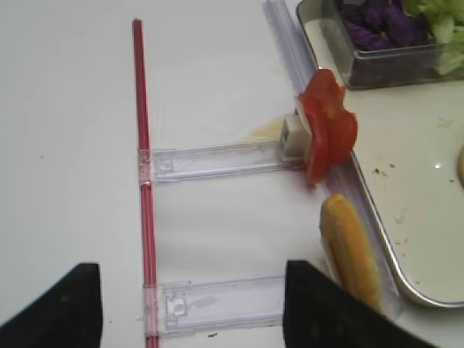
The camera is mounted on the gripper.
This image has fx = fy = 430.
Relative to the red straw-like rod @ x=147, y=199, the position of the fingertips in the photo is lower.
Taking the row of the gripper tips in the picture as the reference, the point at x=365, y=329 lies below it.
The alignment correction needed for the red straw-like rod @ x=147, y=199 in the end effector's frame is 37 millimeters to the left and 78 millimeters down.
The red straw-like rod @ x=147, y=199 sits 271 millimeters from the gripper's fingertips.
